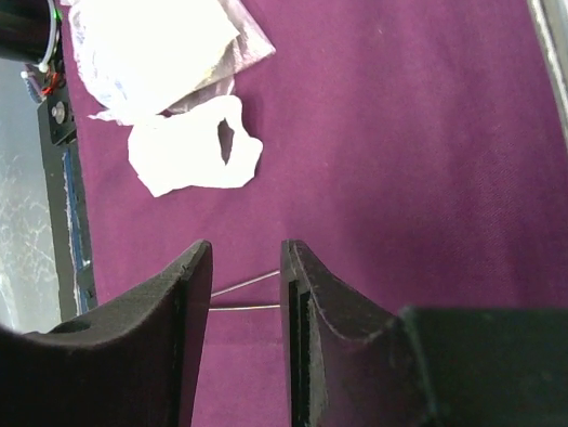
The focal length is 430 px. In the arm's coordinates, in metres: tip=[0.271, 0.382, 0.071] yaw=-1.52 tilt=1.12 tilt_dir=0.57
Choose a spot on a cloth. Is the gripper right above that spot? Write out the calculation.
Cloth: at (400, 108)
Going straight down, the gripper lands at: (327, 239)
Offset right in the image ≈ 0.036 m
Offset up in the image ≈ 0.051 m
Image right, in the arm's axes = (cos(yaw), sin(yaw)) = (cos(-1.52), sin(-1.52)) = (0.051, -0.999)
Image up, in the arm's axes = (-sin(yaw), cos(yaw)) = (0.999, 0.051)
Move = offset right × image right + offset up × image up = 0.036 × (0.051, -0.999) + 0.051 × (0.999, 0.051) = (0.053, -0.033) m
Goal = tip + move = (0.271, 0.382) + (0.053, -0.033) = (0.324, 0.349) m
Length of the move = √(0.053² + (-0.033)²) = 0.062 m
Lined up (within 0.02 m)? 0.062 ≥ 0.02, so no
